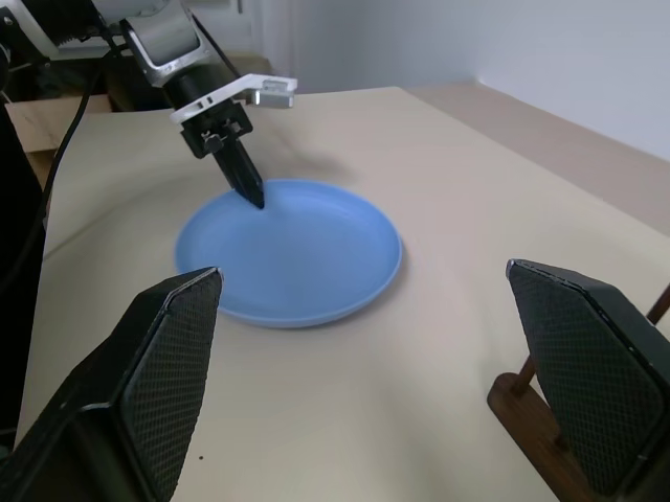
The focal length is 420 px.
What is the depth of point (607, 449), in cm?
6.7
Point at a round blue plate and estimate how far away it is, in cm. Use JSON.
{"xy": [298, 235], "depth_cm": 38.3}
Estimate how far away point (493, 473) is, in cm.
22.5
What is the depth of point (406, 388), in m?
0.264
